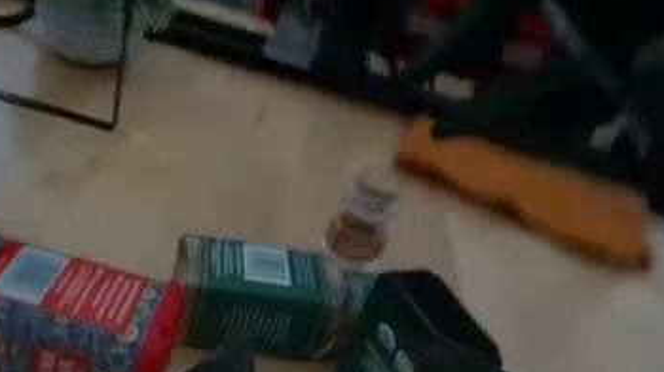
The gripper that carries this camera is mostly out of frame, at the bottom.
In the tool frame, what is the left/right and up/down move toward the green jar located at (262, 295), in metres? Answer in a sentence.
To line the gripper up with the green jar located at (262, 295) in its own frame, it should move 0.020 metres to the left and 0.062 metres down.
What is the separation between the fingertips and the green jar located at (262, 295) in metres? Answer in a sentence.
The straight-line distance between the gripper tips and the green jar located at (262, 295) is 0.185 metres.
